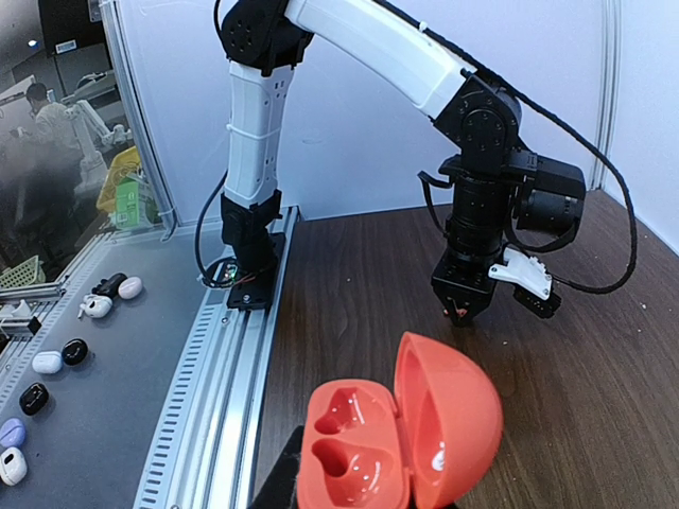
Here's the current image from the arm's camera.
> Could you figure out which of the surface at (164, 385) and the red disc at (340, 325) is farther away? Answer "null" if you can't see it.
null
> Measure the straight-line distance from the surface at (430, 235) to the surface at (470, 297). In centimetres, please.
26
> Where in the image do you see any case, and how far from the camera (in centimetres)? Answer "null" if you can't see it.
(392, 435), 7 cm
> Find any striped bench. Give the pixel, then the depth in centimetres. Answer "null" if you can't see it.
null
